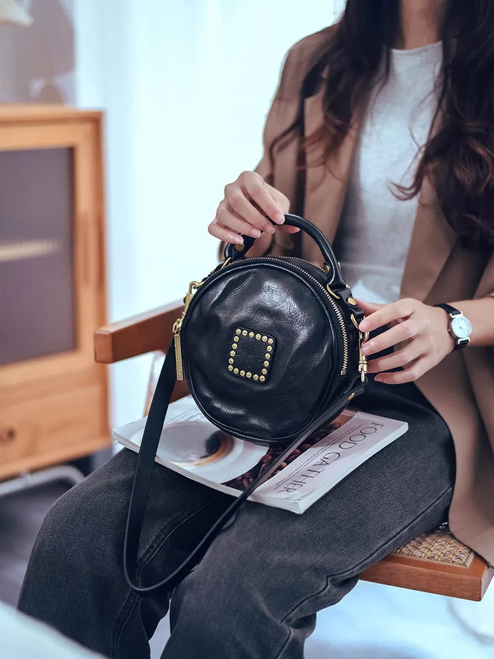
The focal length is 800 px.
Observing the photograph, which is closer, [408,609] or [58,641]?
[58,641]

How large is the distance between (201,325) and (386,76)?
45cm

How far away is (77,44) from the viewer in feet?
6.02

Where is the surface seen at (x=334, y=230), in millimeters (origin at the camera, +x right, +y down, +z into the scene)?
(112, -127, 1029)

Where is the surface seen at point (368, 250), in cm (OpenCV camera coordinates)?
(16, -10, 104)

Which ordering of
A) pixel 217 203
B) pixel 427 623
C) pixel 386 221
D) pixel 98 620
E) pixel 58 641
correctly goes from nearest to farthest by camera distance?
pixel 58 641 < pixel 98 620 < pixel 386 221 < pixel 427 623 < pixel 217 203

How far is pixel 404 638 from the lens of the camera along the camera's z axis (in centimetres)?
126

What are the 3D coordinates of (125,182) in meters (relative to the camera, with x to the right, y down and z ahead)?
(-0.27, -0.32, 1.76)

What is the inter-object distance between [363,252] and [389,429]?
28 centimetres

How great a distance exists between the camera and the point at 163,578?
30.4 inches

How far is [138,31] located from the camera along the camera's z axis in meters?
1.67

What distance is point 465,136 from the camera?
923 mm

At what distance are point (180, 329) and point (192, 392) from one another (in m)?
0.07

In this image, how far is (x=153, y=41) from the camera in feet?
5.42

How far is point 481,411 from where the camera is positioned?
90 centimetres

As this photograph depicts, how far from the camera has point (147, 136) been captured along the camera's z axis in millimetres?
1710

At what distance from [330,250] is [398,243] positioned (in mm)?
245

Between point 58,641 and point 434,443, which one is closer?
point 58,641

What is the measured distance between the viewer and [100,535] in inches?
30.7

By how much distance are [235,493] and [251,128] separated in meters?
0.91

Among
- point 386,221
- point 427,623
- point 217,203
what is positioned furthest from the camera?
point 217,203

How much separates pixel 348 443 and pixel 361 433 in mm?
26

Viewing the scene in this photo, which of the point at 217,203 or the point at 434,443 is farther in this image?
the point at 217,203
